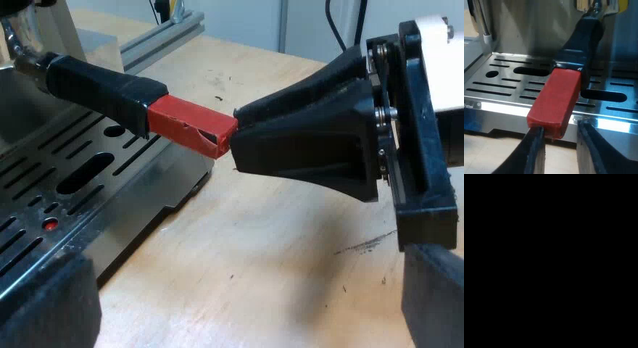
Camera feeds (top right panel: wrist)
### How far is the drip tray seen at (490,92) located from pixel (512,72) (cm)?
roughly 5.0 cm

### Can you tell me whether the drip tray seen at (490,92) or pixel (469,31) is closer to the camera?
The closer one is the drip tray seen at (490,92).

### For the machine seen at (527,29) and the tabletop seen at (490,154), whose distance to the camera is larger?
The machine lies farther out.

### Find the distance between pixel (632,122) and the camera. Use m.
Around 0.237 m.

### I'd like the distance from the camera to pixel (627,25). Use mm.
296 mm.

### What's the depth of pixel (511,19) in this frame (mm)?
Approximately 339 mm.

